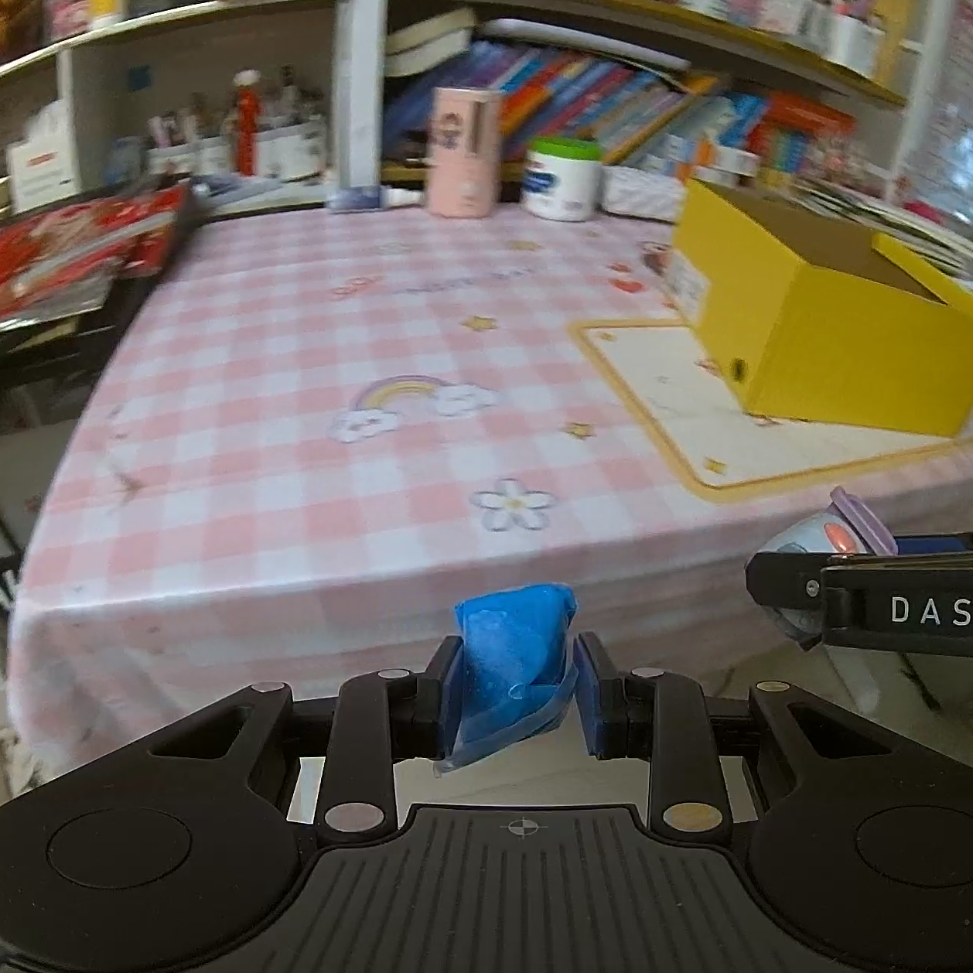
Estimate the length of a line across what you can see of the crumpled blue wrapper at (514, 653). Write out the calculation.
Physical size ≈ 4.1 cm
Opposite edges: (503, 748), (522, 588)
Apparent size = √((522 − 503)² + (748 − 588)²) = 161 px
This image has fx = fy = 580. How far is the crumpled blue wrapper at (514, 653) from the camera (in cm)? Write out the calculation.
Depth = focal length × physical size / apparent size = 580 × 4.1 / 161 = 14.8 cm
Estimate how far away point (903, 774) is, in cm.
6.0
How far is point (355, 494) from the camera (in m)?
0.285
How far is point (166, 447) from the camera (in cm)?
29.3
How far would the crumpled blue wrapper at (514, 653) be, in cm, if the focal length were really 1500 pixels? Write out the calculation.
Depth = focal length × physical size / apparent size = 1500 × 4.1 / 161 = 38.2 cm
